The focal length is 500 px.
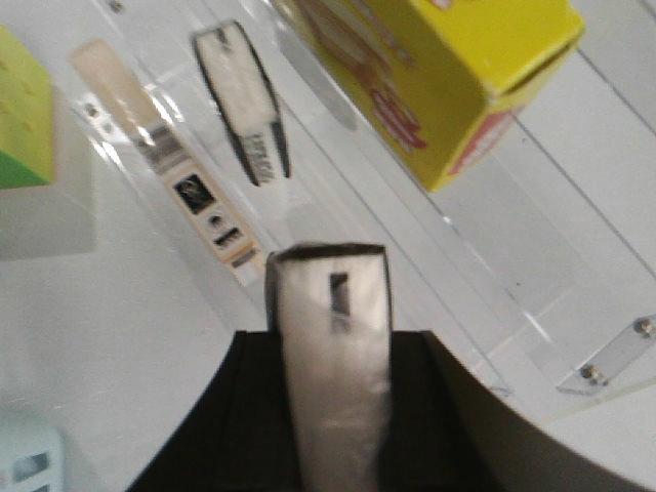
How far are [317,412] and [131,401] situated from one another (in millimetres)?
292

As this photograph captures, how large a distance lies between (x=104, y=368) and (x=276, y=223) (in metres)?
0.153

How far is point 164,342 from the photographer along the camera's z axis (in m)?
0.350

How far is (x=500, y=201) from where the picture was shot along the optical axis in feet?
1.266

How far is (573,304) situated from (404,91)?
25.8 cm

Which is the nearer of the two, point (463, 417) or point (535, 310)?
point (463, 417)

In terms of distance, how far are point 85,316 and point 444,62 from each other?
0.992 feet

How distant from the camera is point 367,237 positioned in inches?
14.75

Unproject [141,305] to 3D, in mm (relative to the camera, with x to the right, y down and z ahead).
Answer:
(-128, 50, 355)

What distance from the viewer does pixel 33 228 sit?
363 millimetres

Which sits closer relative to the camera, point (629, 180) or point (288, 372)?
point (288, 372)

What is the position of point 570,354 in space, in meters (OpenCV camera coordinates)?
(0.174, 0.085, 0.360)

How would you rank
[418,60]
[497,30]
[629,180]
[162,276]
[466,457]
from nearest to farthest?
[466,457]
[497,30]
[418,60]
[162,276]
[629,180]

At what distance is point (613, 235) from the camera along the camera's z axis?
384 millimetres

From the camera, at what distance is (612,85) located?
0.416m

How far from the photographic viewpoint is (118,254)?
36.2cm

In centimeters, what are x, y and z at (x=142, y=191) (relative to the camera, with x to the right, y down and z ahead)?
(-13.3, -3.2, 37.2)

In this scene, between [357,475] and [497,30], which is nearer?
[357,475]

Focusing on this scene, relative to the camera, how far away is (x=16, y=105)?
332 mm

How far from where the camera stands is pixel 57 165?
37.4 cm

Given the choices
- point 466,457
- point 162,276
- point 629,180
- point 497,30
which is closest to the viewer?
point 466,457

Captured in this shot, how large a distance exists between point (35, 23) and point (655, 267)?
0.509 meters
